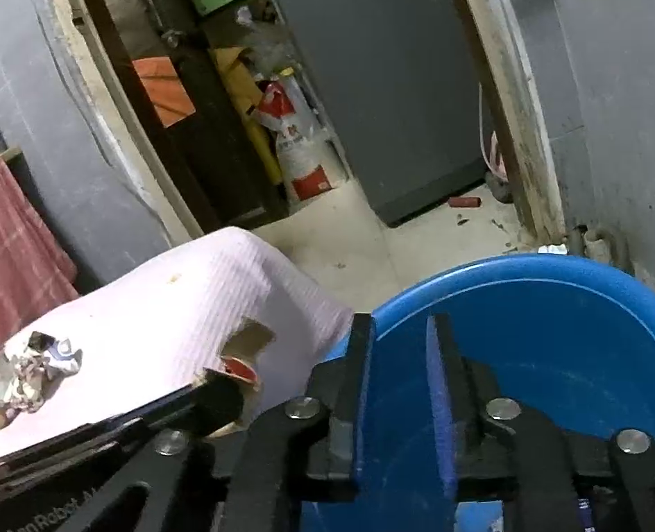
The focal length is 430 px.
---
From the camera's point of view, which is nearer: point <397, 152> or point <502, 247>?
Point <502, 247>.
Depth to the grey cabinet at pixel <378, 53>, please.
About 38.5 in.
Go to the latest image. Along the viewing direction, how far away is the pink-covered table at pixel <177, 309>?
About 12.0 in.
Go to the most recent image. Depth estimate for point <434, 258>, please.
About 42.1 in.
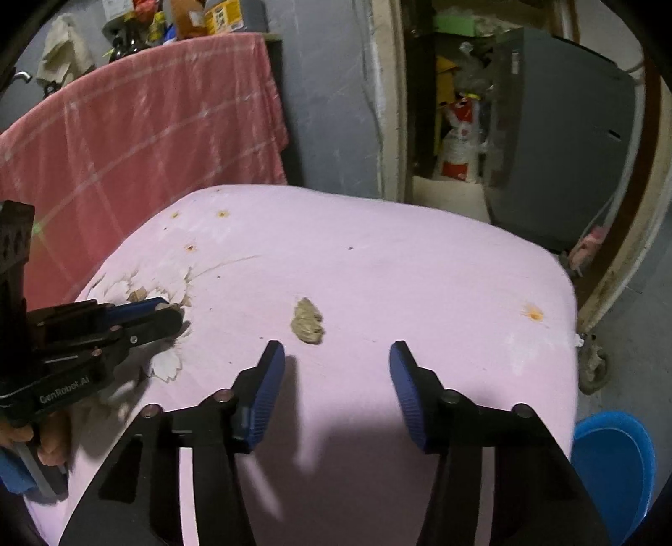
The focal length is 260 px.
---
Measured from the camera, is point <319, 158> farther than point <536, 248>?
Yes.
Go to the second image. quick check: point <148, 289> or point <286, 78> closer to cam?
Point <148, 289>.
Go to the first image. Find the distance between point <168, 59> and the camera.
About 53.1 in.
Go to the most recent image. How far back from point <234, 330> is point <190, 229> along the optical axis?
About 3.2 in.
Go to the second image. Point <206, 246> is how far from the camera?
About 8.3 in.
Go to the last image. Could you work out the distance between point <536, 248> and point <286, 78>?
About 23.4 in.
